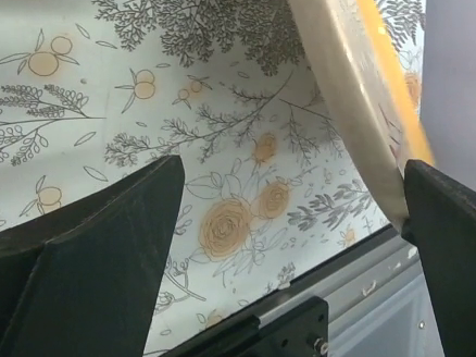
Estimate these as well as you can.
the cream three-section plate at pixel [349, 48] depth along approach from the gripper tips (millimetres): 28
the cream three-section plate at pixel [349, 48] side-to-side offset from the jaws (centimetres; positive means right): +1.9
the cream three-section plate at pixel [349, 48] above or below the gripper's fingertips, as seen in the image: above
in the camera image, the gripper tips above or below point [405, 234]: above
